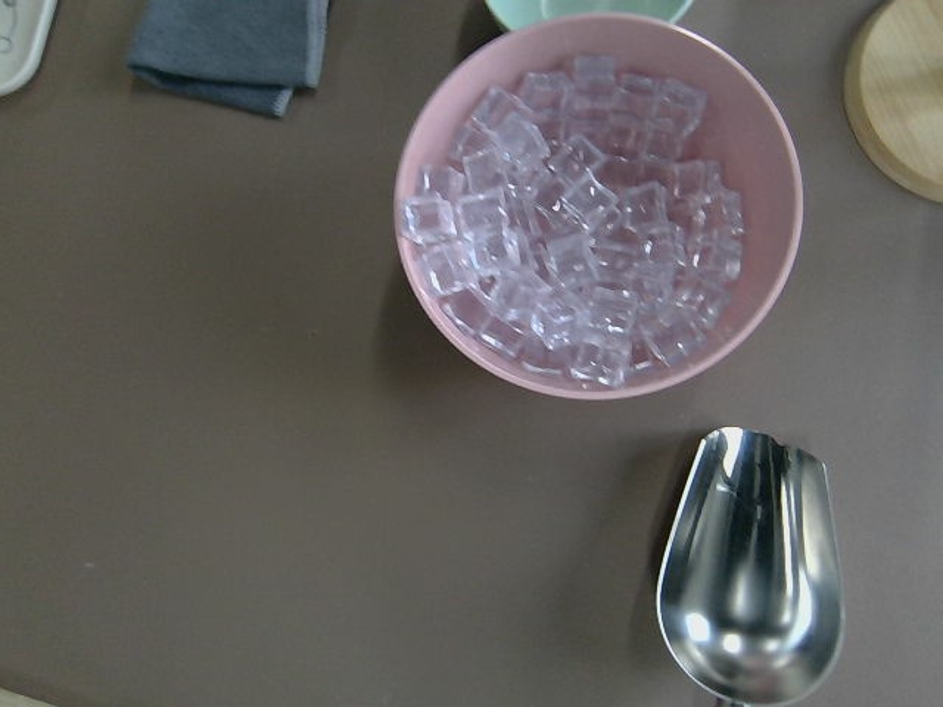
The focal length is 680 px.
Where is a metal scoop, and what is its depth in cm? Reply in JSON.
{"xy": [752, 614], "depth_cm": 37.9}
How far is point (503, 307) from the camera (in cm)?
36.3
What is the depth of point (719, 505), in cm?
38.8
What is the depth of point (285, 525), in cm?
43.0
